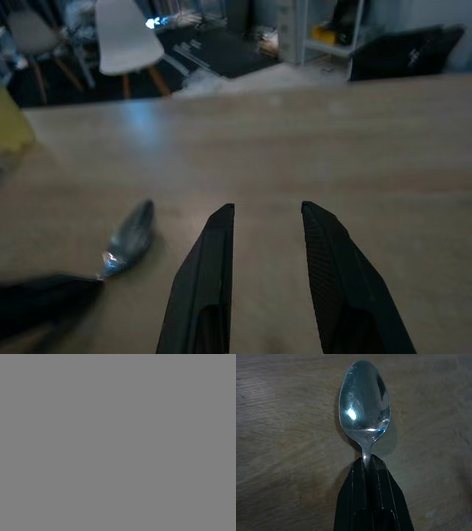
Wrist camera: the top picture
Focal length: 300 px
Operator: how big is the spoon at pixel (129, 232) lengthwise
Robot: 6.3 cm
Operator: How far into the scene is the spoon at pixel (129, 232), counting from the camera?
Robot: 23.1 cm
